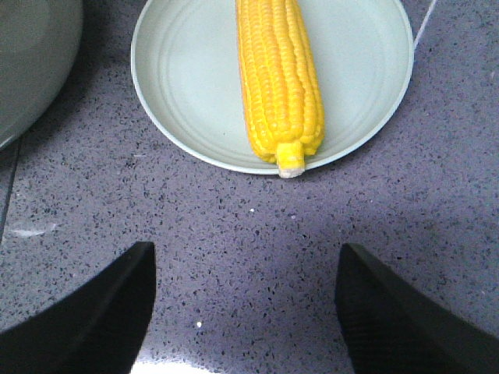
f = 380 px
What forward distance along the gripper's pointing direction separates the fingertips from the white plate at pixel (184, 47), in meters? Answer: approximately 0.208 m
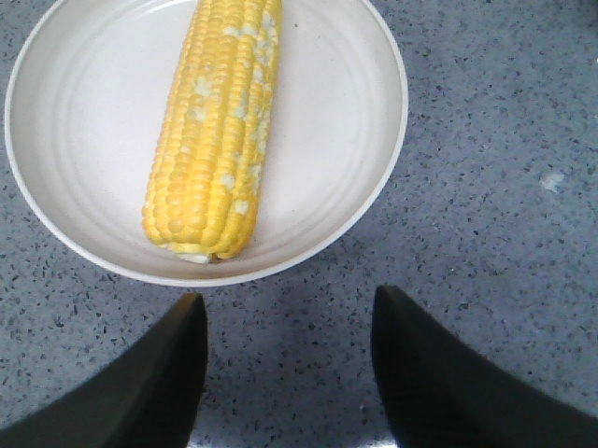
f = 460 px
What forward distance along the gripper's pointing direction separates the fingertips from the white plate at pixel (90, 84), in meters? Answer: approximately 0.153 m
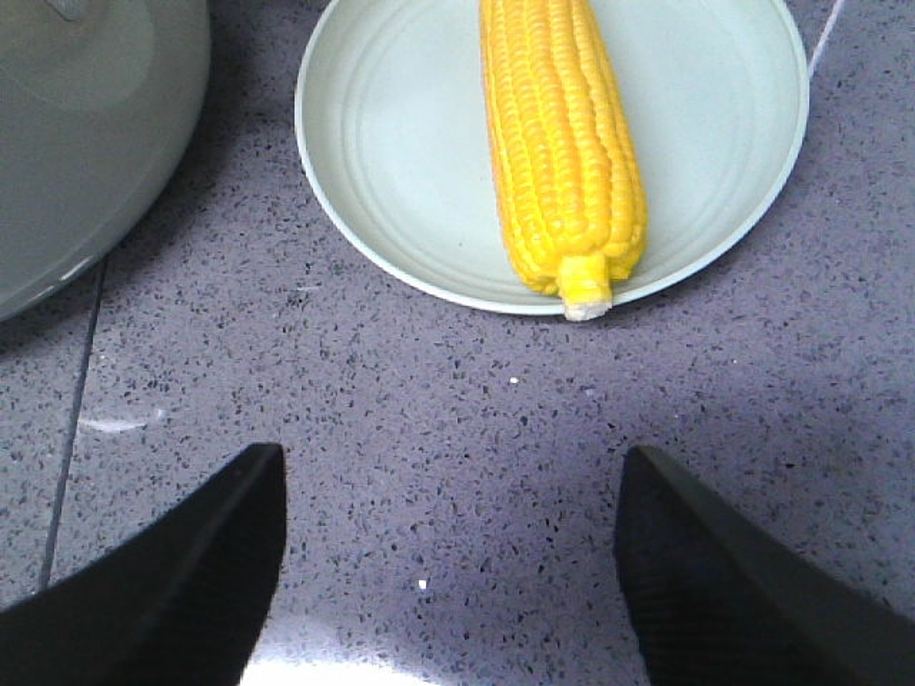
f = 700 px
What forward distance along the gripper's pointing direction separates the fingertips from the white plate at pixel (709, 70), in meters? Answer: approximately 0.201 m
